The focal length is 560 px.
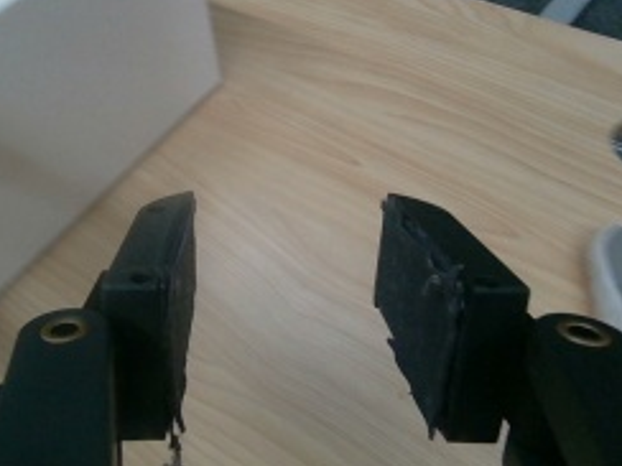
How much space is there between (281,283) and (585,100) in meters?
0.234

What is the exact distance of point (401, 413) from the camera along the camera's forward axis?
0.889 feet

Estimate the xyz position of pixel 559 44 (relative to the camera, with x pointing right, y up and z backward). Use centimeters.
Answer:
(17.2, 13.3, -41.1)

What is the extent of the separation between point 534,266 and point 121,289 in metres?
0.281

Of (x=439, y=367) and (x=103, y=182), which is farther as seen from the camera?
(x=103, y=182)

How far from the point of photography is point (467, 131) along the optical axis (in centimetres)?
36.7

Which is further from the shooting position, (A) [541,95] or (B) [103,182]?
(A) [541,95]

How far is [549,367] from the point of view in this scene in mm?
68

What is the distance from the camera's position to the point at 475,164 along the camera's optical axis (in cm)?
35.2

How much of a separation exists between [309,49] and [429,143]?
12.2 cm

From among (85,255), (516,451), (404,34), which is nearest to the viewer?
(516,451)

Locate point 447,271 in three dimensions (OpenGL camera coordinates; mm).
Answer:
(19, -5, -82)

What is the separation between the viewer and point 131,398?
7.5 cm

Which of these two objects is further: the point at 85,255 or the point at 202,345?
the point at 85,255

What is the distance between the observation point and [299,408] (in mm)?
271

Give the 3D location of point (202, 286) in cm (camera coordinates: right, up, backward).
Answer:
(-6.1, -3.0, -30.7)

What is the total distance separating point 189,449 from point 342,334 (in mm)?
94

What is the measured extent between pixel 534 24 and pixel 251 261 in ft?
0.918

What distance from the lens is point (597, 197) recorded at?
0.338 m

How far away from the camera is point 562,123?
0.369 meters

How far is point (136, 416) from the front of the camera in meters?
0.076

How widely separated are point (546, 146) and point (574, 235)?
0.214 ft

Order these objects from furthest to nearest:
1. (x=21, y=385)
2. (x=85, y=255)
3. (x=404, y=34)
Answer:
(x=404, y=34)
(x=85, y=255)
(x=21, y=385)
